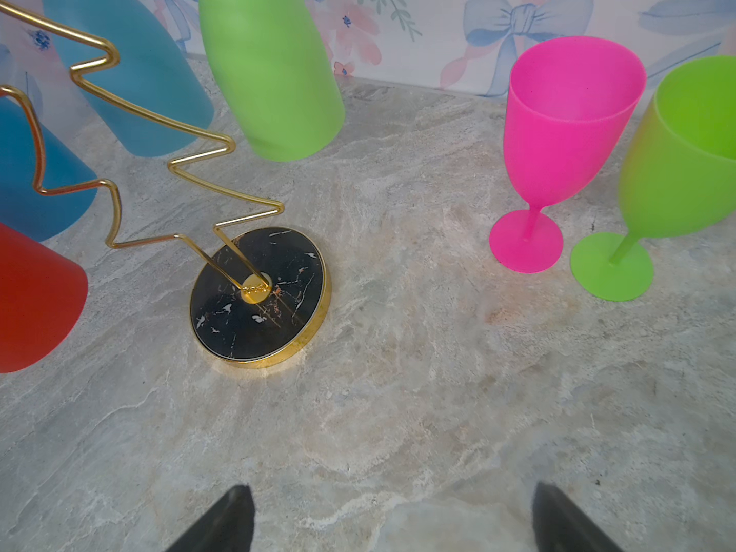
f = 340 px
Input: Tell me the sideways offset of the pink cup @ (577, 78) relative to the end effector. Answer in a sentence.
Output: To be in line with the pink cup @ (577, 78), the fingertips should slide 141 millimetres to the right.
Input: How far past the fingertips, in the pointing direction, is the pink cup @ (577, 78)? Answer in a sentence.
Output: Looking down the gripper's axis, the fingertips are behind the pink cup @ (577, 78) by 235 millimetres.
